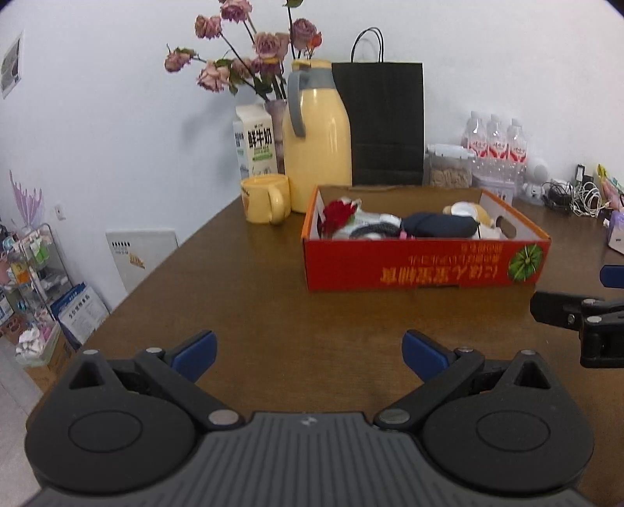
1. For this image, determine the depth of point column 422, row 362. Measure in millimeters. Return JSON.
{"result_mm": 114}
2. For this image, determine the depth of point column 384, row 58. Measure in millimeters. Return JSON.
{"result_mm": 602}
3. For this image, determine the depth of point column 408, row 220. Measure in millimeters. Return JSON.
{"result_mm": 412}
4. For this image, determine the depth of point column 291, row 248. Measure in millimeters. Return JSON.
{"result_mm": 459}
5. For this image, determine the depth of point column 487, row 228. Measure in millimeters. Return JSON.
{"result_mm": 371}
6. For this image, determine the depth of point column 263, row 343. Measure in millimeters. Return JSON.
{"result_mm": 280}
